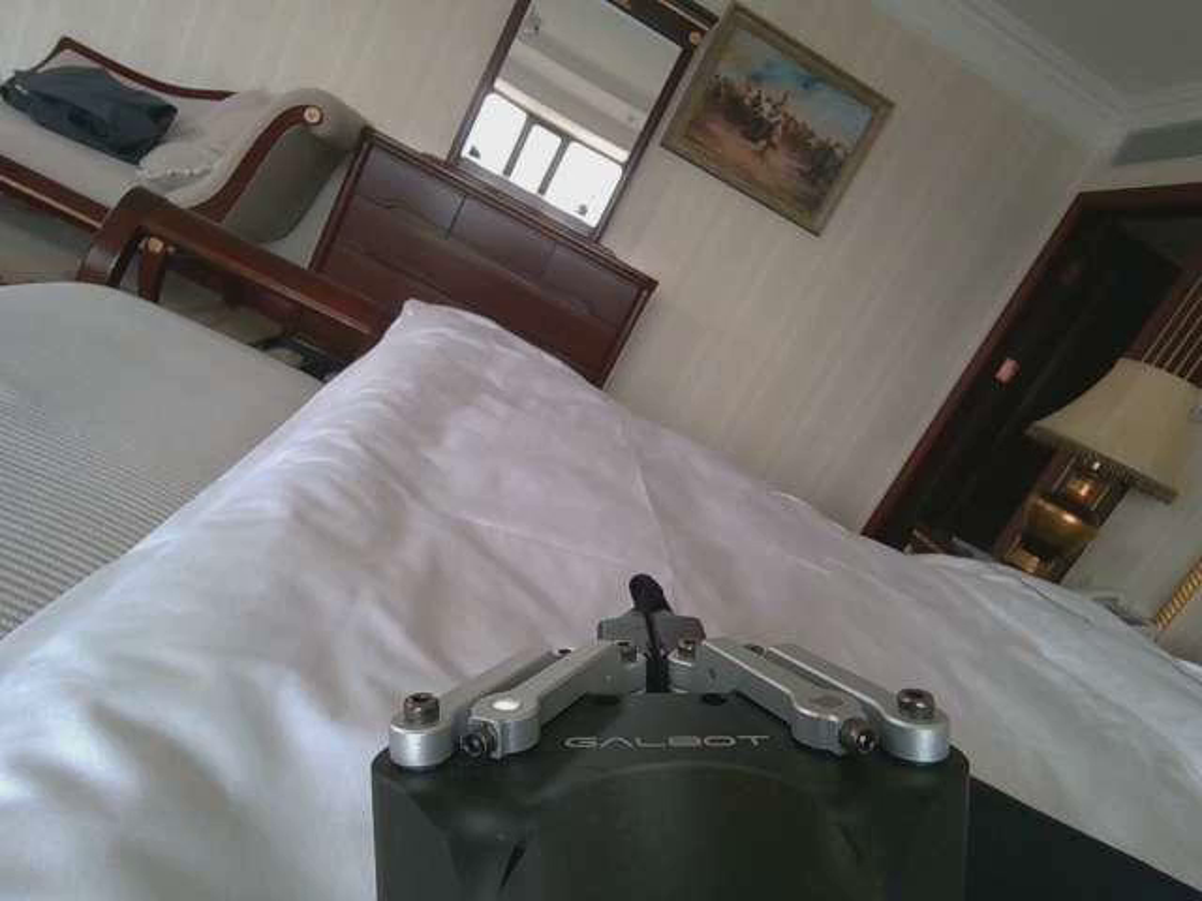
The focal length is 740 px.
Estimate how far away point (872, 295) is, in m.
3.372
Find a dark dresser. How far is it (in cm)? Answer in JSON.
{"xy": [419, 229], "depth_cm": 265.1}
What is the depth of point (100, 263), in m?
1.165
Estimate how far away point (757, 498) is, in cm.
110.9
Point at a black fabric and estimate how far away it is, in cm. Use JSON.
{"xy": [77, 102], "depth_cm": 234.4}
